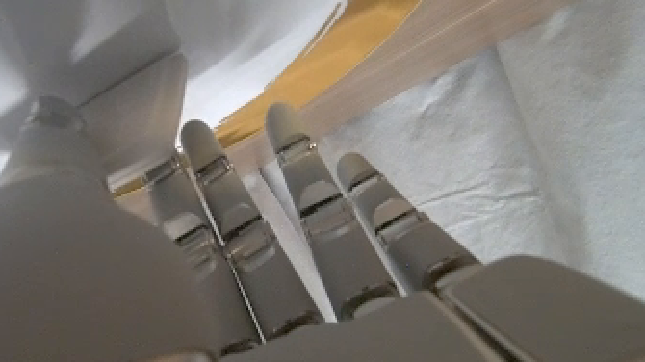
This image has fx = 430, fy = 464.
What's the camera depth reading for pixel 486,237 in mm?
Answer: 485 mm.
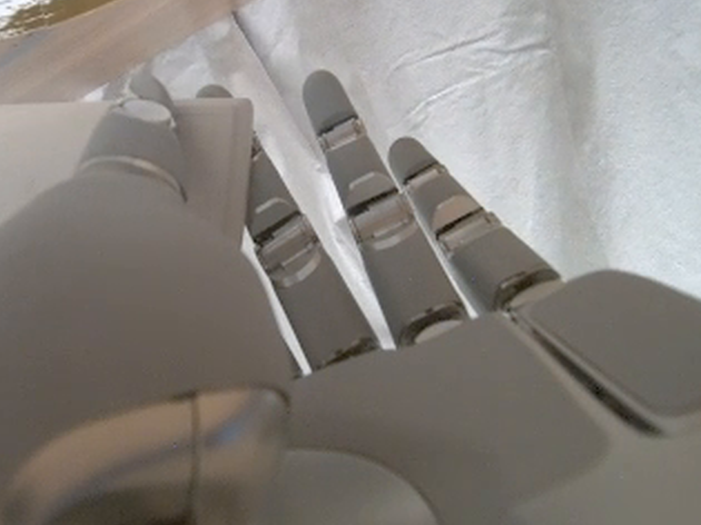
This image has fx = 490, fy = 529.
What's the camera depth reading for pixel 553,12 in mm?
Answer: 435 mm.
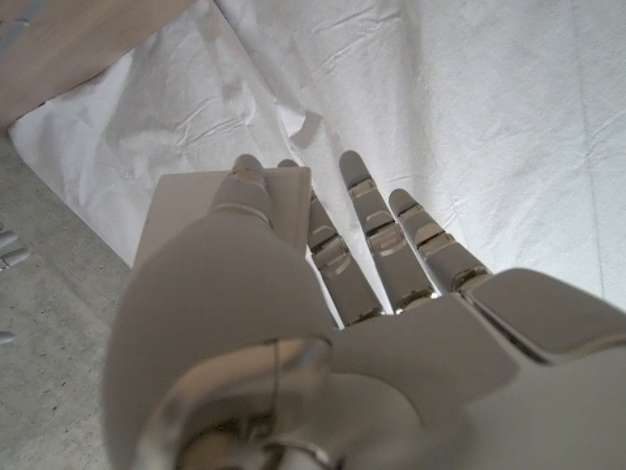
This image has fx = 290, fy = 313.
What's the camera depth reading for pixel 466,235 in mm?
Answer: 564 mm.
